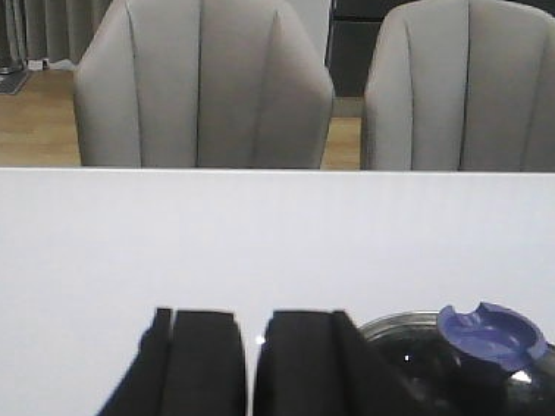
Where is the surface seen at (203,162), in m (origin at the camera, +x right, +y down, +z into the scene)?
(-0.151, -0.093, 1.458)

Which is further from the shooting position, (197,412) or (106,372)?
(106,372)

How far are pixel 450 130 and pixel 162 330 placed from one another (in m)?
1.421

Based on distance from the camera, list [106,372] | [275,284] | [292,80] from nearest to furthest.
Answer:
[106,372], [275,284], [292,80]

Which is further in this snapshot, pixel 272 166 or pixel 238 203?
pixel 272 166

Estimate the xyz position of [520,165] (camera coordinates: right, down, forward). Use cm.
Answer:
(48.6, -8.6, 146.7)

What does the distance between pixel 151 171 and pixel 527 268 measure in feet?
1.561

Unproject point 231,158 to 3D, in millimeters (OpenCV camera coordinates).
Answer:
(-93, -100, 1440)

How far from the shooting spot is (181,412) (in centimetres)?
8.5

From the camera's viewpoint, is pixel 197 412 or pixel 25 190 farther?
pixel 25 190

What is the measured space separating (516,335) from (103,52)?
103.8cm

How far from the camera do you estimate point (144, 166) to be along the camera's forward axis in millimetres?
1418

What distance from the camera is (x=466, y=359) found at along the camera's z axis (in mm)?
412

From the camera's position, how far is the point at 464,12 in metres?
1.453

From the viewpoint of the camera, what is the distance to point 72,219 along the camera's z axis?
0.806 meters

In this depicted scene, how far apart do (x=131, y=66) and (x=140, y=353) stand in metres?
1.298

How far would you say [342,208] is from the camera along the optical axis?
885mm

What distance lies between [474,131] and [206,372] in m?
1.448

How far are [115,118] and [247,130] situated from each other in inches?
10.18

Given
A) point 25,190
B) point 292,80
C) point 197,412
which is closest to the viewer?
point 197,412

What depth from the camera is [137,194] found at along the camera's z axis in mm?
878

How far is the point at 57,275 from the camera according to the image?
0.701 m

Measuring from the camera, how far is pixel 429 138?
4.769 feet
